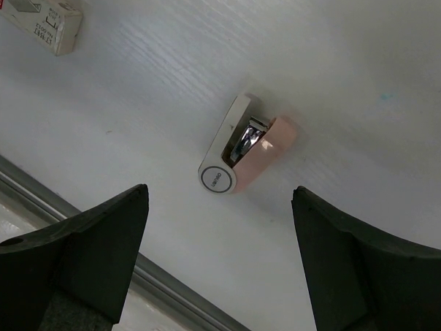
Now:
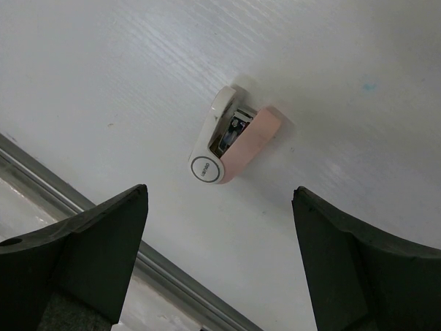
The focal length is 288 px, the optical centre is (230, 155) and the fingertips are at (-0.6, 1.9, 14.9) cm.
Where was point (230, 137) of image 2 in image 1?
[243, 147]
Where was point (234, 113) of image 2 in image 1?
[248, 122]
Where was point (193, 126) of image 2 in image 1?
[201, 134]
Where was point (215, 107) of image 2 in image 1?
[231, 115]
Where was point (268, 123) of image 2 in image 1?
[285, 133]
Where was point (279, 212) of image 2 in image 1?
[287, 222]
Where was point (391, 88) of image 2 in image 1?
[407, 98]
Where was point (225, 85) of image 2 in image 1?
[238, 93]
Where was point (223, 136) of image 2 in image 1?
[236, 145]
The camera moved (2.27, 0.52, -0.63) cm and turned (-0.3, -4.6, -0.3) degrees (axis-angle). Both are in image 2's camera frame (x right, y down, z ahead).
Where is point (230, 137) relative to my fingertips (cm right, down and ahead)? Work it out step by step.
Match in image 1: (243, 147)
Lens distortion: small
With the camera's turn undone = (243, 147) rotated by (0.3, 4.6, 0.3) degrees = (266, 146)
Parallax in x = 266 - 230 = 36 px
Pixels from centre = 266 - 230 = 36 px
Depth = (focal length × move right - pixels from centre × move ahead) / parallax = (288 × 2.27 - 36 × (-0.63)) / 36 = (653.76 - (-22.68)) / 36 = 676.44 / 36 = 18.8 cm
Right of the camera = (x - centre x) × depth / focal length = (230 - 230) × 18.8 / 288 = 0.0 cm
Down from the camera = (y - centre y) × depth / focal length = (137 - 155) × 18.8 / 288 = -1.2 cm
Offset = (right, down, depth) - fingertips = (0.0, -1.2, 18.8) - (-0.6, 1.9, 14.9) = (0.6, -3.1, 3.9) cm
Would closing now pinch that exact spot? no
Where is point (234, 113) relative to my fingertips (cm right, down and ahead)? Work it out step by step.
Match in image 1: (248, 122)
Lens distortion: small
With the camera's turn undone = (248, 122) rotated by (0.3, 4.6, 0.3) degrees = (272, 120)
Parallax in x = 272 - 234 = 38 px
Pixels from centre = 272 - 230 = 42 px
Depth = (focal length × move right - pixels from centre × move ahead) / parallax = (288 × 2.27 - 42 × (-0.63)) / 38 = (653.76 - (-26.46)) / 38 = 680.22 / 38 = 17.9 cm
Right of the camera = (x - centre x) × depth / focal length = (234 - 230) × 17.9 / 288 = 0.2 cm
Down from the camera = (y - centre y) × depth / focal length = (113 - 155) × 17.9 / 288 = -2.6 cm
Offset = (right, down, depth) - fingertips = (0.2, -2.6, 17.9) - (-0.6, 1.9, 14.9) = (0.8, -4.5, 3.0) cm
Would closing now pinch that exact spot? no
